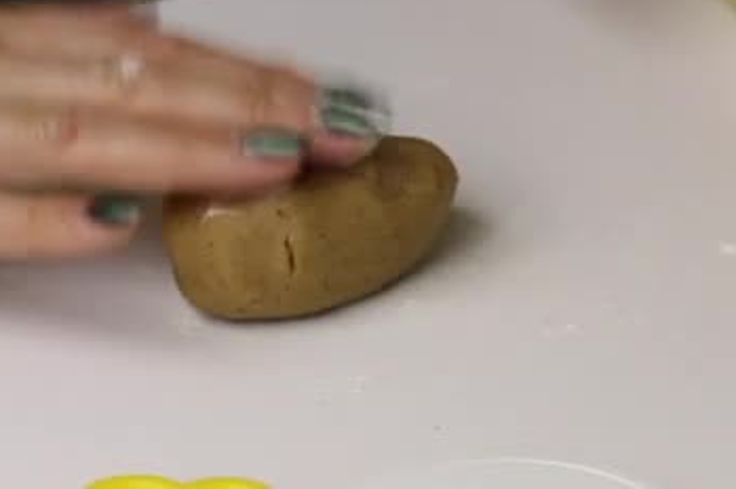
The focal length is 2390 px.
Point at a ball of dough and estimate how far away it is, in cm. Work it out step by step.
Location: (313, 235)
Endpoints: (178, 279), (456, 188)
Apparent span = sqrt((456 - 178)^2 + (279 - 188)^2) = 293 px
True span: about 6.3 cm
Distance from the camera = focal length * true span / apparent span = 2390 * 6.3 / 293 = 51.4 cm
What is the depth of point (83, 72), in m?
0.541
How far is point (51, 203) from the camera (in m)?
0.517
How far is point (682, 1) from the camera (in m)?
0.609
